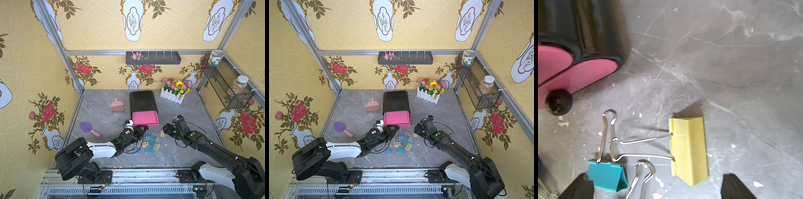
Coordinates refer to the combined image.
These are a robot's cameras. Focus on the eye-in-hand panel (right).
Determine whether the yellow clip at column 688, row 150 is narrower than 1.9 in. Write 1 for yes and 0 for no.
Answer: 1
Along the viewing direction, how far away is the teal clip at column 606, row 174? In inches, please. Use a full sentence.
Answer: The teal clip at column 606, row 174 is at a depth of 8.3 in.
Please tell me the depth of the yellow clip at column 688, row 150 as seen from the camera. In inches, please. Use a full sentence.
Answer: Looking through the camera, the yellow clip at column 688, row 150 is about 6.6 in away.
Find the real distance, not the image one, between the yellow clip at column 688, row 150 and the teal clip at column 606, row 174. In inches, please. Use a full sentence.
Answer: The teal clip at column 606, row 174 lies at a distance from the yellow clip at column 688, row 150 of about 4.1 in.
